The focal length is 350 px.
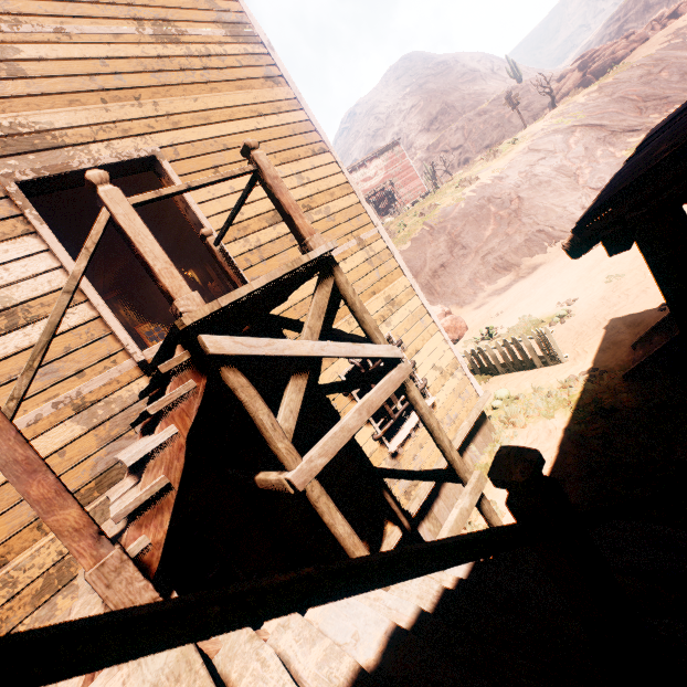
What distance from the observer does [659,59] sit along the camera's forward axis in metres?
23.8

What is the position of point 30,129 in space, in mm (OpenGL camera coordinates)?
(-3499, 2394, -3987)

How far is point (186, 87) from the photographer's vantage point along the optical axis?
5249 mm

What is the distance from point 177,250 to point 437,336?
33.7 feet

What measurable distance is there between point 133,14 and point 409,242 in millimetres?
18791

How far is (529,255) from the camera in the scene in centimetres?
1897

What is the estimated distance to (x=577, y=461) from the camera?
5745 mm

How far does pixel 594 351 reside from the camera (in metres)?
8.24

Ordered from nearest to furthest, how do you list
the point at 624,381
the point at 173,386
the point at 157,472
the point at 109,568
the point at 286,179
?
the point at 109,568
the point at 157,472
the point at 173,386
the point at 286,179
the point at 624,381

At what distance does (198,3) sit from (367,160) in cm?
3428

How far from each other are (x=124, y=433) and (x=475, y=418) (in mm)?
5857

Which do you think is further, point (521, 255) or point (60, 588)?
point (521, 255)

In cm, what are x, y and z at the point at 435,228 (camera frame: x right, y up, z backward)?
(572, 715, -2182)

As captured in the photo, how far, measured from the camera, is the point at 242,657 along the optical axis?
171 centimetres

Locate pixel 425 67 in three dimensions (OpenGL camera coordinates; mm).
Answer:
(16170, 53944, -69139)

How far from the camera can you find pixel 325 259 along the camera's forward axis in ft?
11.1

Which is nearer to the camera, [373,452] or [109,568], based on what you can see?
[109,568]

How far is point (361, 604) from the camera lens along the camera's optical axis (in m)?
2.06

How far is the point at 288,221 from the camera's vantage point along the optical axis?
131 inches

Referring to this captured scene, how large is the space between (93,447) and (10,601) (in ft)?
4.33

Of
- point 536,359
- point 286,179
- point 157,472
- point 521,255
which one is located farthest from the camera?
point 521,255

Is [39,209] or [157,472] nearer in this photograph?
[157,472]

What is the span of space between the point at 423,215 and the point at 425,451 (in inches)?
820
